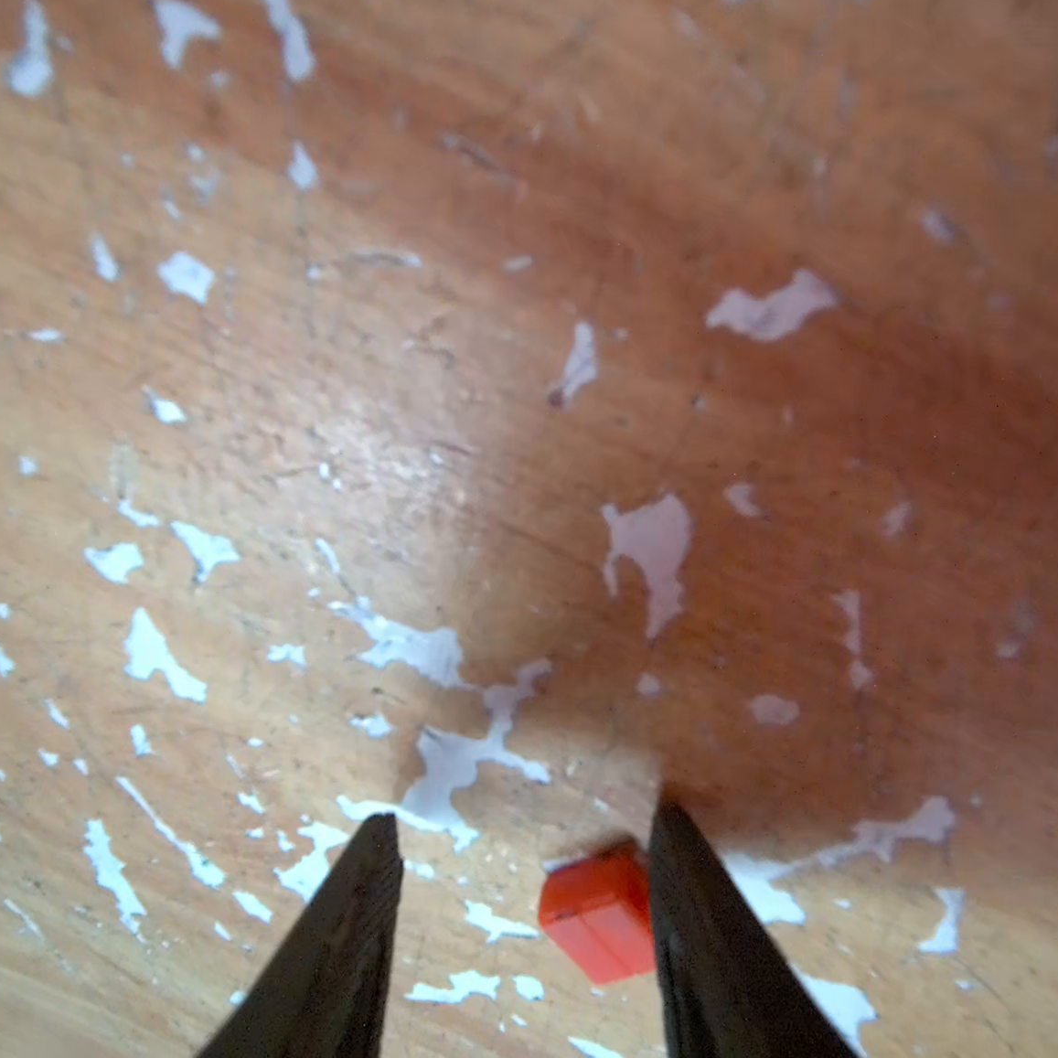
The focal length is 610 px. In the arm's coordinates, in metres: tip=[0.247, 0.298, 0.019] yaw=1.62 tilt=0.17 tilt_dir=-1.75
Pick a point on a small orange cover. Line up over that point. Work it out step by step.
Small orange cover: at (596, 910)
Where the gripper would land: (535, 819)
Gap right in the picture ≈ 0.012 m
Gap up in the picture ≈ -0.010 m
Picture right, in the arm's axes = (cos(yaw), sin(yaw)) = (cos(1.62), sin(1.62)) = (-0.049, 0.999)
Picture up, in the arm's axes = (-sin(yaw), cos(yaw)) = (-0.999, -0.049)
Move = gap right × picture right + gap up × picture up = 0.012 × (-0.049, 0.999) + (-0.010) × (-0.999, -0.049) = (0.009, 0.012) m
New position = tip + move = (0.247, 0.298) + (0.009, 0.012) = (0.256, 0.310) m
Distance to move = √(0.009² + 0.012²) = 0.015 m
Lined up already (within 0.02 m)? 0.015 < 0.02, so yes
